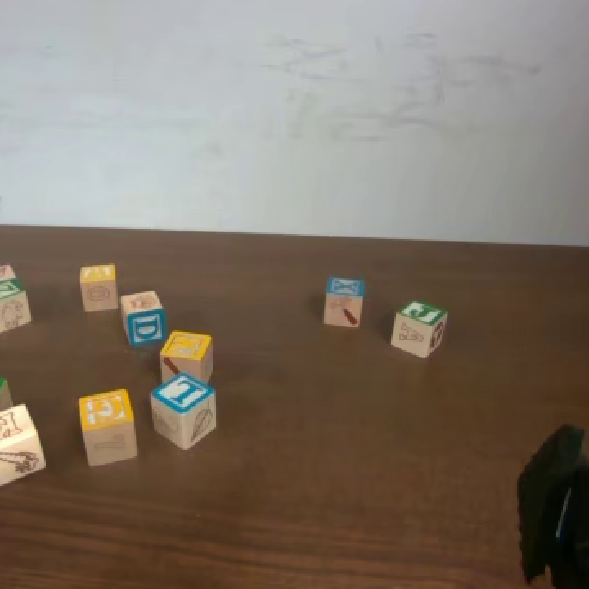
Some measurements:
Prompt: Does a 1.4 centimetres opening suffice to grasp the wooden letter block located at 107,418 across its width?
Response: No

